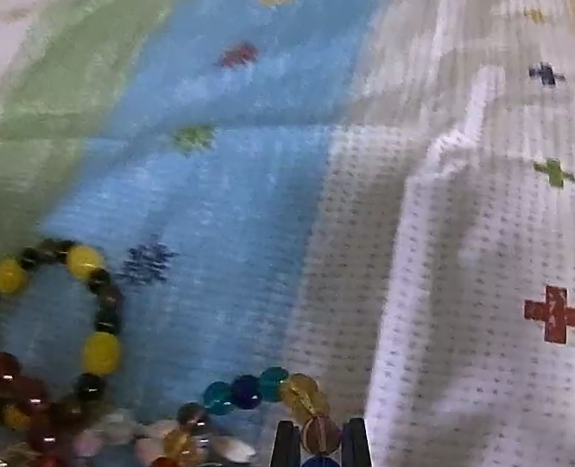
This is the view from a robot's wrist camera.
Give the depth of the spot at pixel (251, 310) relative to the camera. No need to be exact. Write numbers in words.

One hundred sixty-nine millimetres

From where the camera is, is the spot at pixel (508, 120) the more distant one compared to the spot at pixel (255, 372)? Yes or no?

Yes

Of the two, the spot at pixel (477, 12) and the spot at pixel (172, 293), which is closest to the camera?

The spot at pixel (172, 293)

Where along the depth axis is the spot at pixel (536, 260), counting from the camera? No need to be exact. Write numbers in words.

One hundred fifty-eight millimetres

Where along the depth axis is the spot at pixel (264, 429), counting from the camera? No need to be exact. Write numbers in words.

One hundred forty-six millimetres

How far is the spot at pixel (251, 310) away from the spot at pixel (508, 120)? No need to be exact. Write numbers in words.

One hundred twenty-two millimetres

